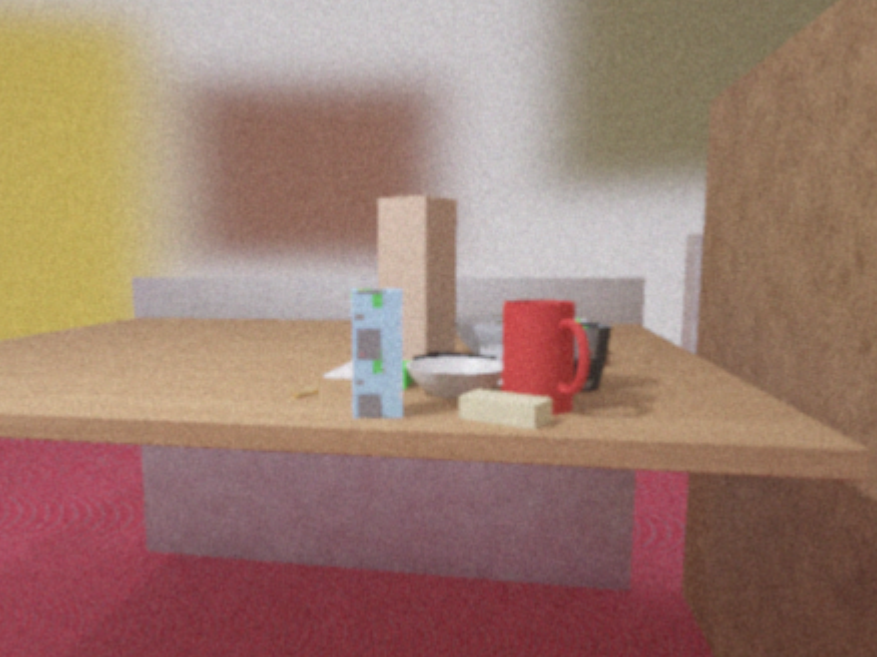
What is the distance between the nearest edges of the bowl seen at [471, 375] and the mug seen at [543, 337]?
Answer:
0.012 m
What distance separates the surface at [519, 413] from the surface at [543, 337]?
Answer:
0.089 m
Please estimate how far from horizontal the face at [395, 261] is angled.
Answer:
90°
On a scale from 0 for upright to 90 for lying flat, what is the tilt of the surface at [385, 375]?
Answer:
0°
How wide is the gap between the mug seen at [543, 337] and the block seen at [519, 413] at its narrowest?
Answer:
0.012 m
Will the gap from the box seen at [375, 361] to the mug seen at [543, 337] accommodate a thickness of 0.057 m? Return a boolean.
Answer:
true
